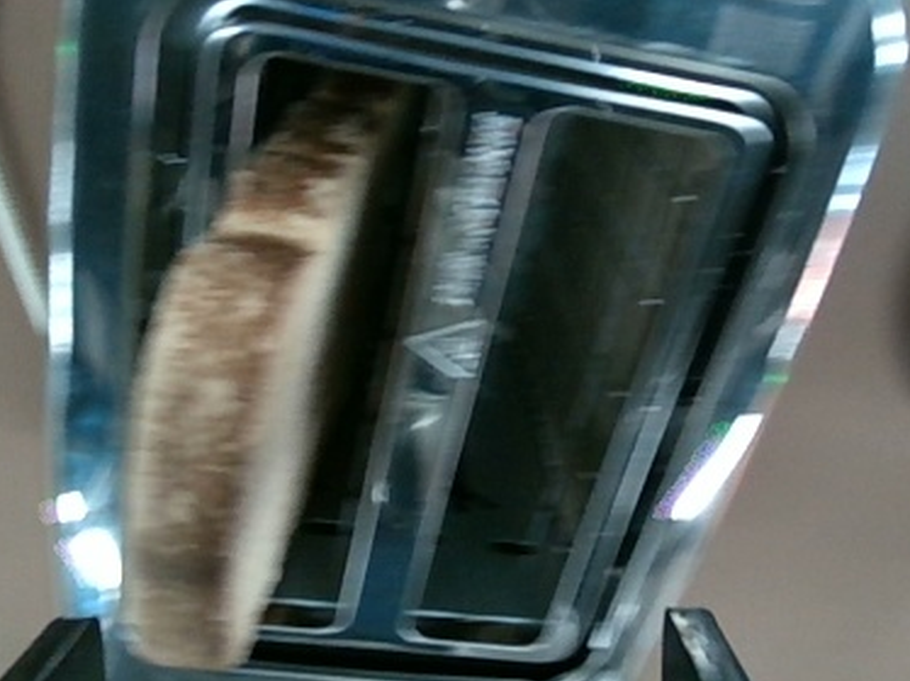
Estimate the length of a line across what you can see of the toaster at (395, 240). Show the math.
Physical size ≈ 15.4 cm
Endpoints: (51, 199), (819, 291)
Size in pixels = √((819 − 51)² + (291 − 199)²) = 773 px
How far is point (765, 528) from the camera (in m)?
0.473
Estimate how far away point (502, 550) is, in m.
0.245
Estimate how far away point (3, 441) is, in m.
0.414
